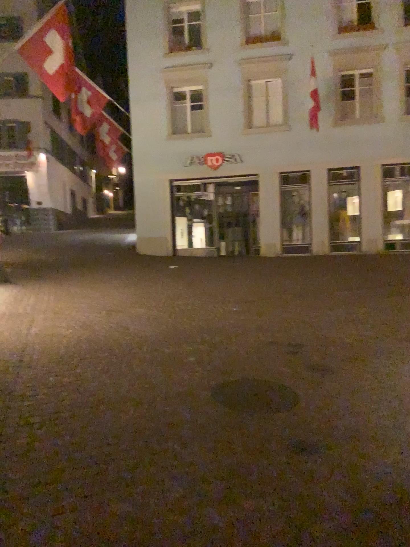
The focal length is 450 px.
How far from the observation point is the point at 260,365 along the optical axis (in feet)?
14.4

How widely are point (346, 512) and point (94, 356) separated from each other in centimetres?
303

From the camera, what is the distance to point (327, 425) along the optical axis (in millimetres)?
3205

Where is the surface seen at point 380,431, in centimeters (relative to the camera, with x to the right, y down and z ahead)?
(121, 113, 312)

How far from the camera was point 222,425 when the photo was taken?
3211 mm

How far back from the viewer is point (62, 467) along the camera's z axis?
267 cm

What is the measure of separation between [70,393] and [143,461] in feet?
4.10

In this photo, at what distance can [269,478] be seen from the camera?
8.40 ft

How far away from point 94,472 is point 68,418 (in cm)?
75

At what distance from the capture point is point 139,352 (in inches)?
189

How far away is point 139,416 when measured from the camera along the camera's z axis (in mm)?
3336

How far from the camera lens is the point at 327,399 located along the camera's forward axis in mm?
3617

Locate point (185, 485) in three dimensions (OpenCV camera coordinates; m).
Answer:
(-0.10, 1.20, 2.51)

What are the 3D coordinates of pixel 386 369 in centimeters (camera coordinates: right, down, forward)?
(169, 95, 422)

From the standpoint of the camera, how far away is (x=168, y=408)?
348cm
